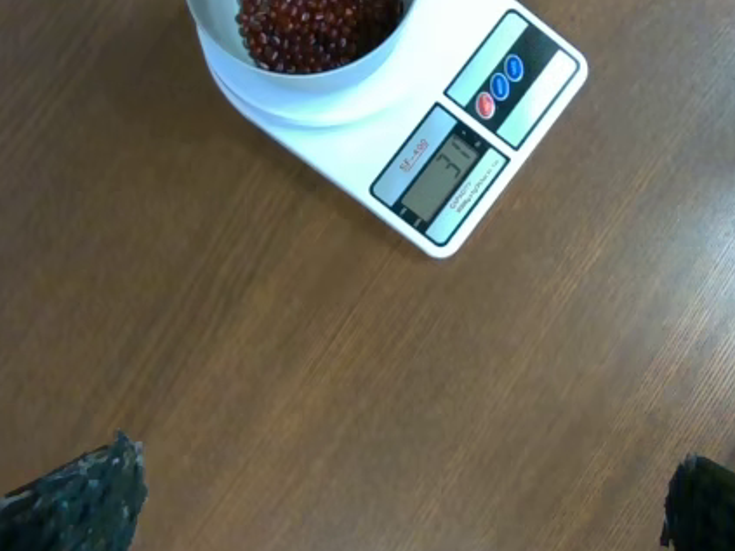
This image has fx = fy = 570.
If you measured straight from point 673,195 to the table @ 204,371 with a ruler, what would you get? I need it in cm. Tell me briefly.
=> Looks like 30.7 centimeters.
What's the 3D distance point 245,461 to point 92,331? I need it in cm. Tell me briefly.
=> About 12.5 centimeters apart.
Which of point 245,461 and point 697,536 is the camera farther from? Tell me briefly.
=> It's point 245,461.
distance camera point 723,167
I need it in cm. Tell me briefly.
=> Estimated at 33.2 centimeters.
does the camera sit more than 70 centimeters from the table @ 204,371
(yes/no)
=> No.
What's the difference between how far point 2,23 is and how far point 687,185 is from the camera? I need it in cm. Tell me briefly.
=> The gap is 6.0 centimeters.
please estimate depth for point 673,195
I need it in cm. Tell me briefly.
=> That's 33.3 centimeters.
